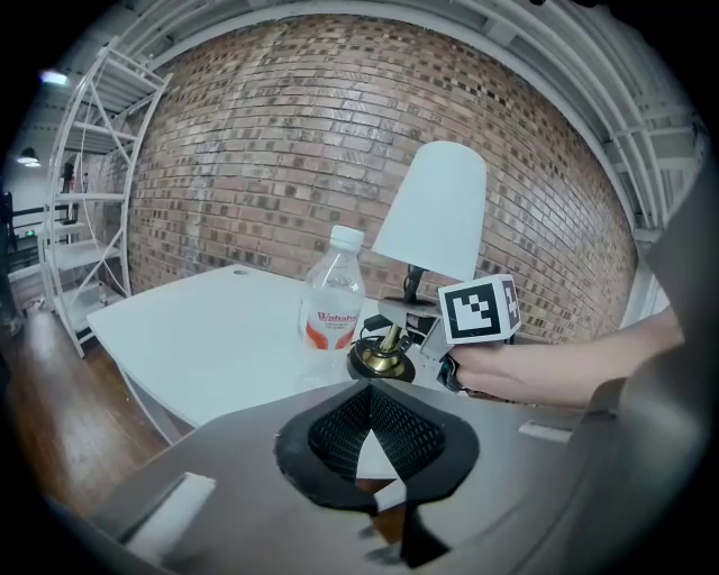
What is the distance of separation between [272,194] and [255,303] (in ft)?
1.528

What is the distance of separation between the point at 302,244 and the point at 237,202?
364 mm

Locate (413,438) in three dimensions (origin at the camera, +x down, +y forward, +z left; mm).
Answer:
(70, 63, -23)

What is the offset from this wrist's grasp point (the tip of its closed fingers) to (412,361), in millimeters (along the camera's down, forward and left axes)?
(109, 250, -102)

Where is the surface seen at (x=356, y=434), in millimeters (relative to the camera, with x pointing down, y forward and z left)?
(88, 84, 4)

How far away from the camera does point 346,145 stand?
54.0 centimetres

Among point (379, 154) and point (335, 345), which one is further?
point (379, 154)

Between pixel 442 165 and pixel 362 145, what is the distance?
563 mm

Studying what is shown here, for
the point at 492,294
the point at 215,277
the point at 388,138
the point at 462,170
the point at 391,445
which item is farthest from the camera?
the point at 388,138

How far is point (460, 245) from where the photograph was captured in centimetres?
17.8

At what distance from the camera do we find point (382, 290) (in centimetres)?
70.5

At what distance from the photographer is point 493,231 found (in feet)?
2.080

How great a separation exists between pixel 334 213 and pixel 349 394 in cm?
64.5

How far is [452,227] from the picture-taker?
0.174 meters

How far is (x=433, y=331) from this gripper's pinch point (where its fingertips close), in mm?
106

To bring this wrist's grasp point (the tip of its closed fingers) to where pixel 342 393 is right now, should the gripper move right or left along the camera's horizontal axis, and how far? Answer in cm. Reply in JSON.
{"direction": "left", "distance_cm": 2.1}

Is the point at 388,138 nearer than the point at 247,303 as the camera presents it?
No

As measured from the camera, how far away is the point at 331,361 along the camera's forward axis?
174mm

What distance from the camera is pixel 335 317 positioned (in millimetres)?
155

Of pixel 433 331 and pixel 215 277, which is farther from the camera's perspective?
pixel 215 277

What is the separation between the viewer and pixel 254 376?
21.4cm

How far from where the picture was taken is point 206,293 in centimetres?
36.3

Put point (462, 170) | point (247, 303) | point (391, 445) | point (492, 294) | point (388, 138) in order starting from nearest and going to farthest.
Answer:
1. point (391, 445)
2. point (492, 294)
3. point (462, 170)
4. point (247, 303)
5. point (388, 138)

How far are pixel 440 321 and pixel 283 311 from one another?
385 mm

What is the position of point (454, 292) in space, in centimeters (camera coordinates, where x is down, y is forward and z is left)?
(0.3, 16.7, -9.6)

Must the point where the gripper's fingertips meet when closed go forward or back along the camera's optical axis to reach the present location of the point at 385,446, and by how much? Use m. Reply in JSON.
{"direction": "back", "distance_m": 0.029}

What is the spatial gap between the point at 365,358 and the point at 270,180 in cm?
74.4
